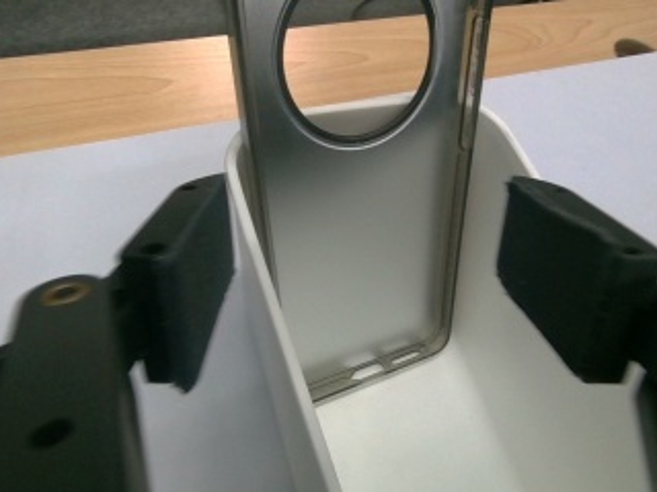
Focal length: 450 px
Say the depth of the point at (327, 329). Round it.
18 centimeters
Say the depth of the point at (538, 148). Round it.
29 centimeters
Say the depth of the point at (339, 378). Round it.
19 centimeters
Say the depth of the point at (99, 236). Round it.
21 centimeters
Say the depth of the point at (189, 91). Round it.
29 centimeters
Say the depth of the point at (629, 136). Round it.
31 centimeters
